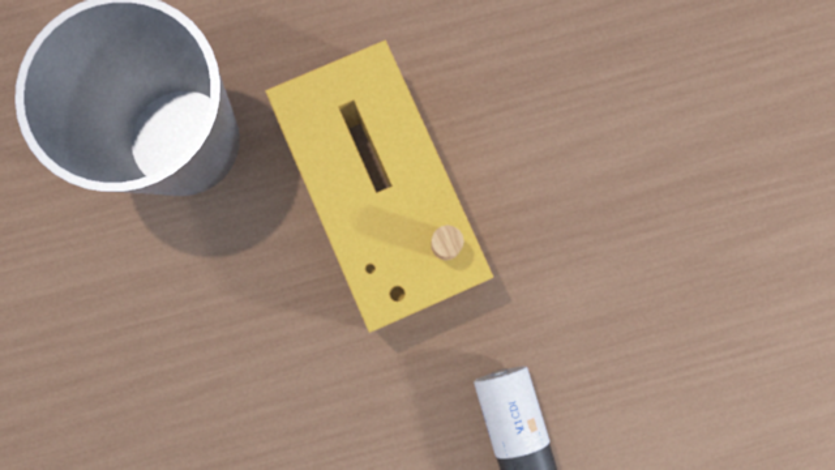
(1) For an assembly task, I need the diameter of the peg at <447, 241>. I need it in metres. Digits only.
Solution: 0.013
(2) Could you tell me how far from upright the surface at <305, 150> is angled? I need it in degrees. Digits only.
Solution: 90
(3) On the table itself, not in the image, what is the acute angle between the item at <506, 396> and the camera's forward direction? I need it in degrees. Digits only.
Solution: 18
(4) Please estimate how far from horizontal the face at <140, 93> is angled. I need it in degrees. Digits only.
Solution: 81
